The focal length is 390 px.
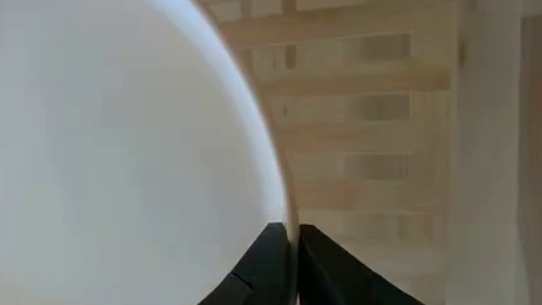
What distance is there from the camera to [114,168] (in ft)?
0.418

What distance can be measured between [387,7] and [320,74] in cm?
17.9

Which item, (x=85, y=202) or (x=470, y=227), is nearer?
(x=85, y=202)

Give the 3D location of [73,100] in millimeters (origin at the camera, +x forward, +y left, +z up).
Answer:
(127, 64, 17)

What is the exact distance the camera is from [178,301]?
0.412ft

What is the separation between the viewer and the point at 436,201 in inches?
12.84

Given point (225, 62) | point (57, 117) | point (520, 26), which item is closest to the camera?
point (225, 62)

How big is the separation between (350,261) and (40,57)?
0.376 feet

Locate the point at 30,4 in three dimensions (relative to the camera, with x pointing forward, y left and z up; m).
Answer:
(0.120, 0.073, 0.045)

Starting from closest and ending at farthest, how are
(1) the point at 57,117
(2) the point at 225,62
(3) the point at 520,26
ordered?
(2) the point at 225,62 < (1) the point at 57,117 < (3) the point at 520,26

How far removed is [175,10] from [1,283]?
0.406 feet

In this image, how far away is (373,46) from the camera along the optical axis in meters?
0.190

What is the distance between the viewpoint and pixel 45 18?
0.396ft

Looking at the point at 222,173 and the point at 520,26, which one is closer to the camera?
the point at 222,173

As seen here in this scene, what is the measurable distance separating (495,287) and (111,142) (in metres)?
0.315

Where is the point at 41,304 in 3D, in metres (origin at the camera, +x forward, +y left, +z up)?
(0.141, 0.086, -0.057)

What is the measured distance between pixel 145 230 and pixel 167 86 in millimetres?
48

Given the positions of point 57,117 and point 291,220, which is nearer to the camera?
point 291,220

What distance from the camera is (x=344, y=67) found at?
0.644 ft

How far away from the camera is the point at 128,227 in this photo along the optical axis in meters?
0.129

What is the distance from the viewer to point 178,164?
0.119 m

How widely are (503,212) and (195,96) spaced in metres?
0.292

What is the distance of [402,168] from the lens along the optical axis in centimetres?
33.5
